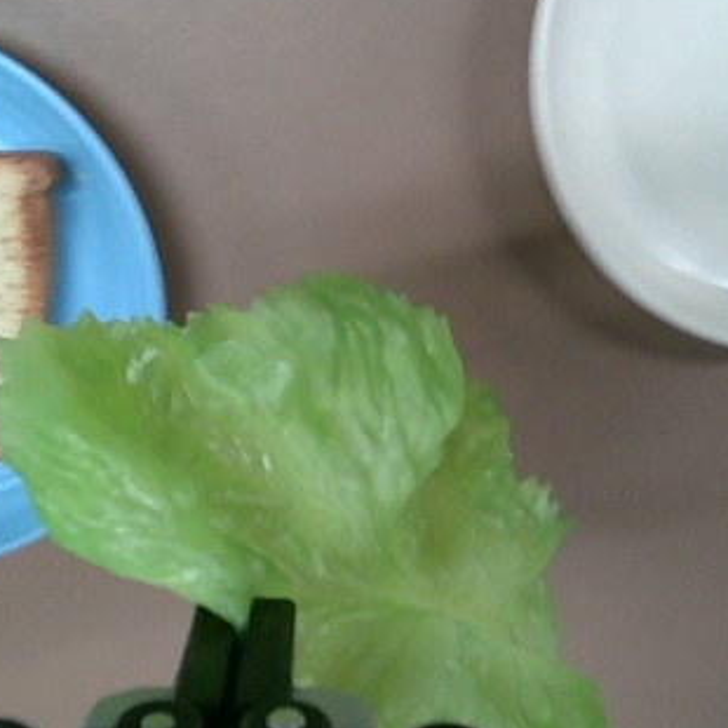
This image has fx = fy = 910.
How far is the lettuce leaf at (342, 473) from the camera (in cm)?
16.4
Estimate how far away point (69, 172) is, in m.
0.318
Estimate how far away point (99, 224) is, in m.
0.324
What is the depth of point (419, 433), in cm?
15.4
